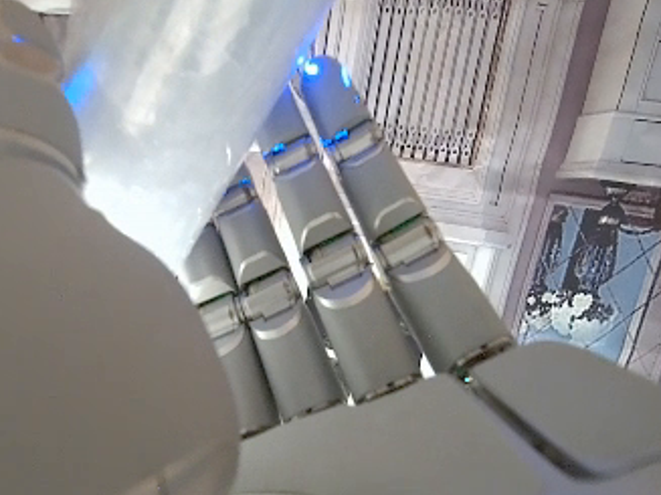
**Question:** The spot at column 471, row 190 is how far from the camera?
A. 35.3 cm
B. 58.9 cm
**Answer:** B

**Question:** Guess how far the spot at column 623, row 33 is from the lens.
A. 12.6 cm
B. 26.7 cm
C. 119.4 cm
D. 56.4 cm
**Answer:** D

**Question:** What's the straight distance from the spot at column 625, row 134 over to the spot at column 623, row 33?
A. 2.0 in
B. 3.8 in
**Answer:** B

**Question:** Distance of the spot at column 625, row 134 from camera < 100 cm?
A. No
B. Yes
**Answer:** B

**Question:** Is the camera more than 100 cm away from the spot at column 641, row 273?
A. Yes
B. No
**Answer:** B

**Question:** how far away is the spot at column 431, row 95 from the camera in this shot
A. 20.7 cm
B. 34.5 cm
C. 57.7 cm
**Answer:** C

